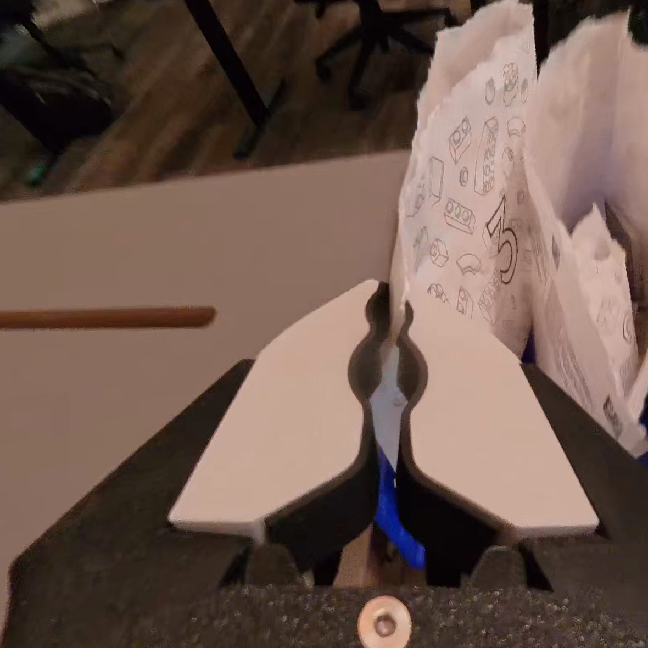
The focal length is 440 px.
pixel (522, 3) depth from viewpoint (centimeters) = 184
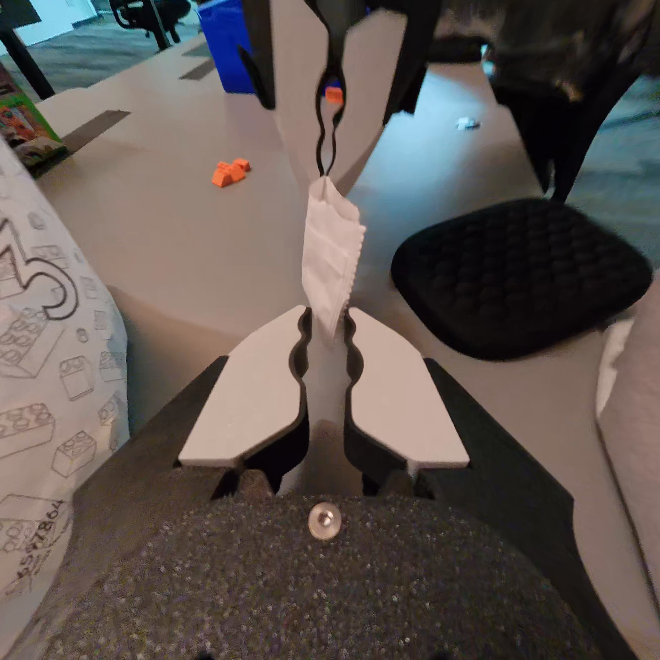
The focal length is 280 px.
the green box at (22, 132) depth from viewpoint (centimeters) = 33
